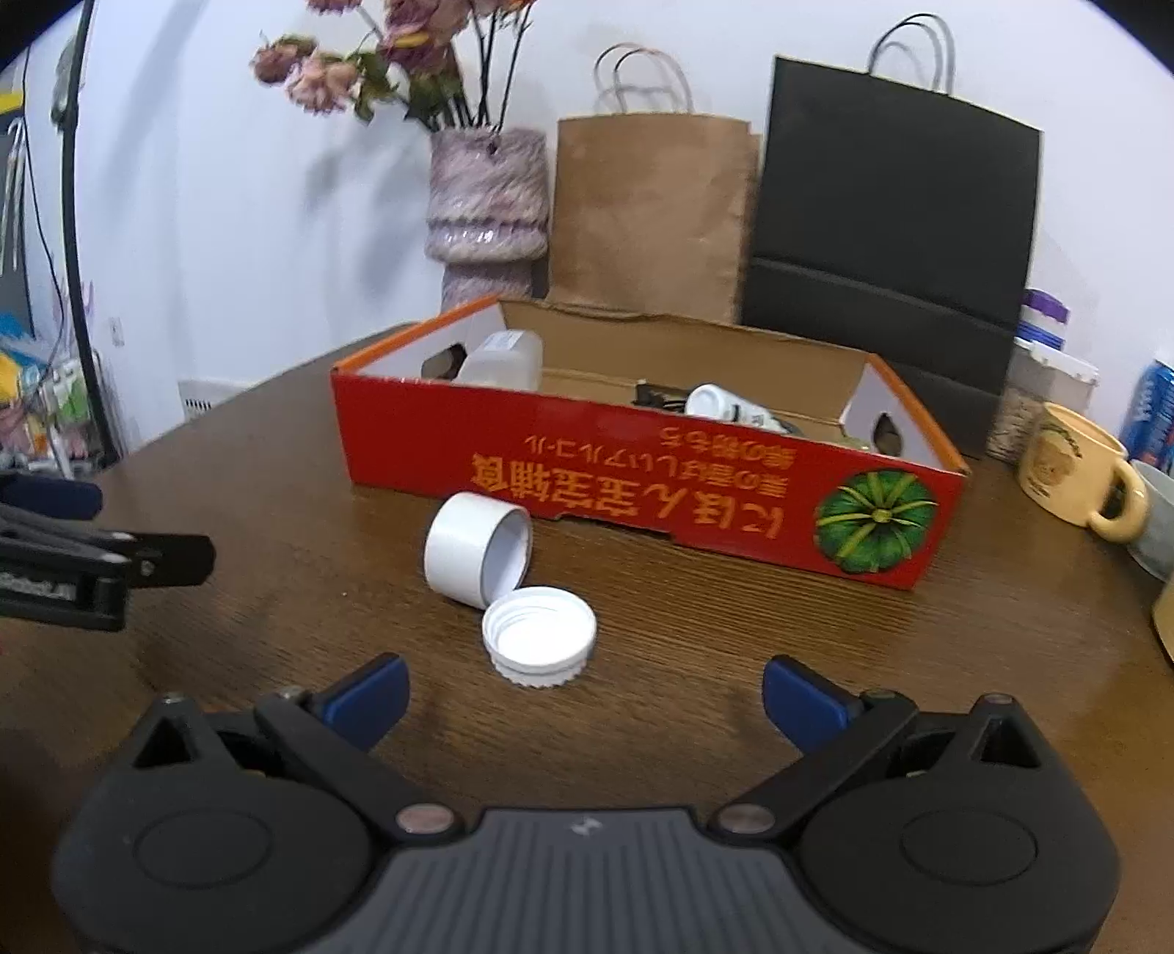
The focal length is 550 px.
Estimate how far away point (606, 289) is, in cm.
52.2
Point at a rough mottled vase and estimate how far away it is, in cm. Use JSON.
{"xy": [491, 183], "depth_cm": 45.1}
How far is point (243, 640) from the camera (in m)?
0.194
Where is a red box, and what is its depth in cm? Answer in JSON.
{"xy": [808, 501], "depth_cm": 23.5}
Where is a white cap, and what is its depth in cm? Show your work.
Location: (540, 630)
Edges: (483, 637), (595, 637)
Apparent span = 595 - 483 = 112 px
Actual span ≈ 4.0 cm
Distance = focal length · actual span / apparent span = 550 · 4.0 / 112 = 19.6 cm
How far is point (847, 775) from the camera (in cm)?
6.4
